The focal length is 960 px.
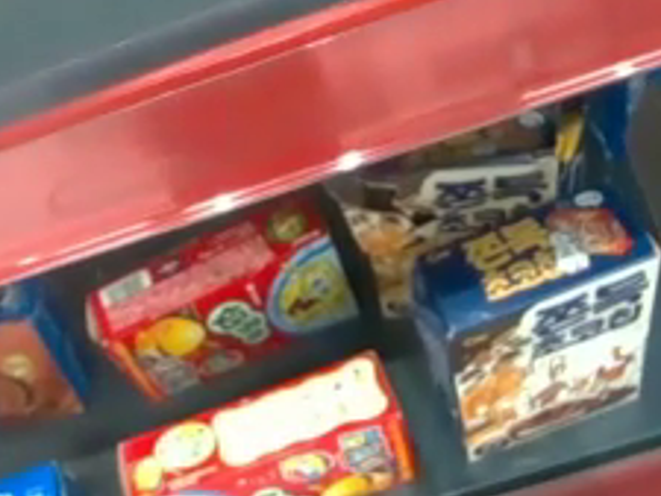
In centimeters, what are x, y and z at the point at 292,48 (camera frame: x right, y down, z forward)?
(-0.9, -4.6, 21.9)

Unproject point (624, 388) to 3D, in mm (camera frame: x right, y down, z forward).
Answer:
(156, 75, 563)

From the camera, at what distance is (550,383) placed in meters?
0.528

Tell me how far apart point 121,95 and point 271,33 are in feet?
0.124

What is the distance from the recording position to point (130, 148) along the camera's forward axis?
0.226 metres

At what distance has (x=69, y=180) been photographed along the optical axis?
8.99 inches

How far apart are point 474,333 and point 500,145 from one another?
0.333ft

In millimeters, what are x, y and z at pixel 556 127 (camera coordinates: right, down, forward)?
(112, -62, 505)

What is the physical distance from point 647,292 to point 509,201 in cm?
7.7

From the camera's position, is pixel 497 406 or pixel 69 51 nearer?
pixel 69 51

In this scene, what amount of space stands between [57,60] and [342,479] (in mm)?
370

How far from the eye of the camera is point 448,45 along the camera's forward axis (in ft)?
0.749

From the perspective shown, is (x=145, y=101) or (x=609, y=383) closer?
(x=145, y=101)

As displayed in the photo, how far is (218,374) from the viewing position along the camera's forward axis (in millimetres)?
620

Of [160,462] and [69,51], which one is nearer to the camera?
[69,51]

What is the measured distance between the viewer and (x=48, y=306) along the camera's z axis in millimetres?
573

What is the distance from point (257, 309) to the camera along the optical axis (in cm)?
58.9

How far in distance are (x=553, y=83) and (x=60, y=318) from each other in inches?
16.51

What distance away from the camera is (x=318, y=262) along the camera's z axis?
0.578m

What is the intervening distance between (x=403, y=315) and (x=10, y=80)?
41.4 cm

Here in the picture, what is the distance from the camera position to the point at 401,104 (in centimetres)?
23.4
